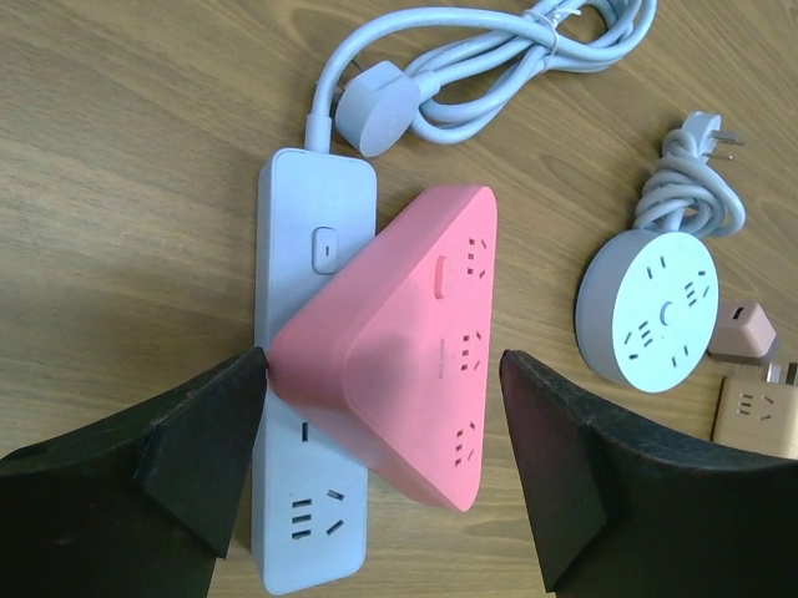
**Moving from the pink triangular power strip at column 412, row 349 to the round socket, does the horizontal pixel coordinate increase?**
yes

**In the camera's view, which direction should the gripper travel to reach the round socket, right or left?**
right

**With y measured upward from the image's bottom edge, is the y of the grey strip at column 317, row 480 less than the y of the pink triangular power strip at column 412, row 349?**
yes

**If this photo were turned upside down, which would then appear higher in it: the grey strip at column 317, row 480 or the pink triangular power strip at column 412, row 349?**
the grey strip

